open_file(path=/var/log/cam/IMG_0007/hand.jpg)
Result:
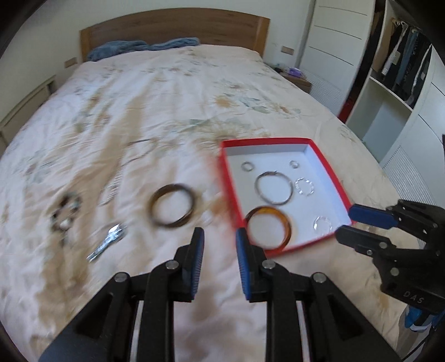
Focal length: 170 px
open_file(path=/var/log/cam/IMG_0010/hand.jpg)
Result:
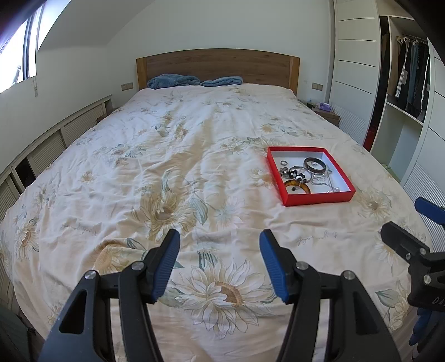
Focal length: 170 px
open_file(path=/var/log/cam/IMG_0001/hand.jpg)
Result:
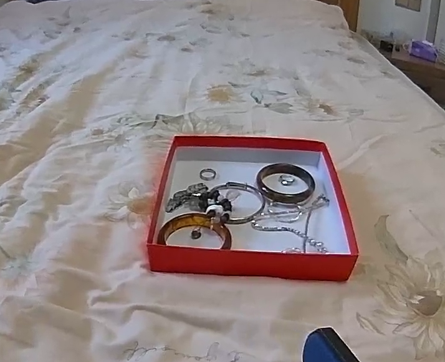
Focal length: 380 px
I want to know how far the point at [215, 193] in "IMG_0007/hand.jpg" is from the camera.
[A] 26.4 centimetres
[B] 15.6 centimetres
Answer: [A] 26.4 centimetres
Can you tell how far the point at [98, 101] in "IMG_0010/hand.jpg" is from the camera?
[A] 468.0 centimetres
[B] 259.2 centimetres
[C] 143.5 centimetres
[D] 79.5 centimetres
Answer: [C] 143.5 centimetres
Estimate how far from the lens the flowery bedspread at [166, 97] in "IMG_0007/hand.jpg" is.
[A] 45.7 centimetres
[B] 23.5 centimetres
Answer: [A] 45.7 centimetres
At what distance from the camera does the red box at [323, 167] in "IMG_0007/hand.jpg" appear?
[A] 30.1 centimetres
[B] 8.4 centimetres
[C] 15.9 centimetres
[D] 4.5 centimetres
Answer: [A] 30.1 centimetres
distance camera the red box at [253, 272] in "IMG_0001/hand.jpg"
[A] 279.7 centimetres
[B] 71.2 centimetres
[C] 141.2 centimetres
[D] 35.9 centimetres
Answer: [D] 35.9 centimetres
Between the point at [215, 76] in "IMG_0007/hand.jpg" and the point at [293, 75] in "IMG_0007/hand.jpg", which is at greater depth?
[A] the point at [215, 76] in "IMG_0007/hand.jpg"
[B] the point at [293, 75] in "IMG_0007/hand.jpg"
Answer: [B] the point at [293, 75] in "IMG_0007/hand.jpg"
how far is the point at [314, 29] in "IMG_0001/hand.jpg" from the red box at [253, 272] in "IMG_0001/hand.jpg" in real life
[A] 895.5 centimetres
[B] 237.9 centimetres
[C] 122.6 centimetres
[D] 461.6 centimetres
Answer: [C] 122.6 centimetres
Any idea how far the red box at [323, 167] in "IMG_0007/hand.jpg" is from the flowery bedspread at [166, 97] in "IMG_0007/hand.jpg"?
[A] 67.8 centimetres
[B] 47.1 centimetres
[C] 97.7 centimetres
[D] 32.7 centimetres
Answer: [B] 47.1 centimetres
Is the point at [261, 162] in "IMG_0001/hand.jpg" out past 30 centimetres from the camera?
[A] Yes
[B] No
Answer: [A] Yes
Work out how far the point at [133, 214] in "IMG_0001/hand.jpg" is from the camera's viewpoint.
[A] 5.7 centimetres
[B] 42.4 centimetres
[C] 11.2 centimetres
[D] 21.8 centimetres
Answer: [B] 42.4 centimetres
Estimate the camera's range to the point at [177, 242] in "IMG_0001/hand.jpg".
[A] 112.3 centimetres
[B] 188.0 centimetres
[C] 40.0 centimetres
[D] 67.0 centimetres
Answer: [C] 40.0 centimetres
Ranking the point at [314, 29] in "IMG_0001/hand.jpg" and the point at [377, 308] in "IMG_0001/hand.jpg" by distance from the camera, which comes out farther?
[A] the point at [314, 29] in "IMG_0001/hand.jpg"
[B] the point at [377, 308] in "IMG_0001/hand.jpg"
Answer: [A] the point at [314, 29] in "IMG_0001/hand.jpg"
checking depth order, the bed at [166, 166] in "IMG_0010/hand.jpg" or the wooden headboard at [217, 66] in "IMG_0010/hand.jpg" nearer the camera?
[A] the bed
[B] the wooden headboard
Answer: [A] the bed
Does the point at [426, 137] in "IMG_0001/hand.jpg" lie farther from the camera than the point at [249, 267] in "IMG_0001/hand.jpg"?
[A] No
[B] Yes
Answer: [B] Yes
